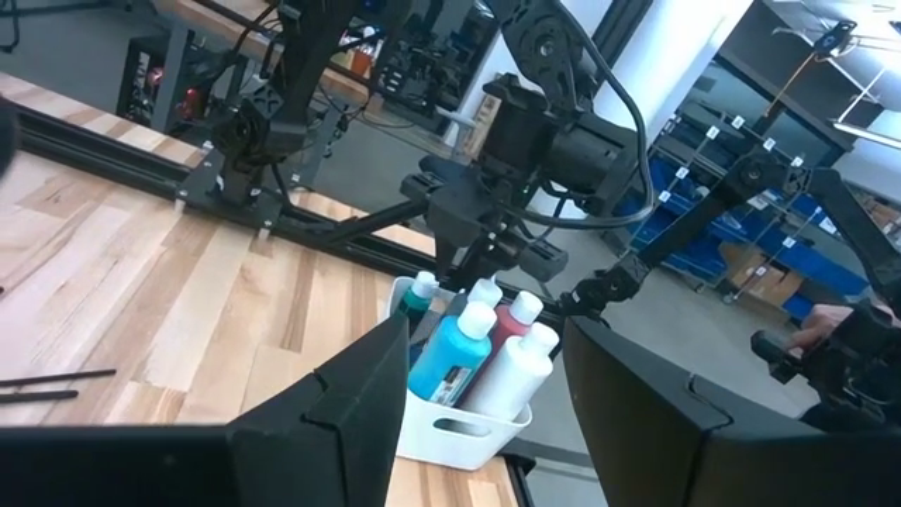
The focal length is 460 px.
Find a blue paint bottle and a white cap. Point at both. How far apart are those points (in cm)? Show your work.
Blue paint bottle: at (458, 349), depth ≈ 37.9 cm
White cap: at (476, 321), depth ≈ 38.2 cm
Offset in the image plane ≈ 2.8 cm
Depth offset = 38.2 - 37.9 = 0.3 cm
Total distance = √(offset in the image plane² + depth offset²) = √(2.8² + 0.3²) = 2.8 cm
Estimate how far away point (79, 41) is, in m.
2.898
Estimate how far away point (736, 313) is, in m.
4.732
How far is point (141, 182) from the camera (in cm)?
57.1
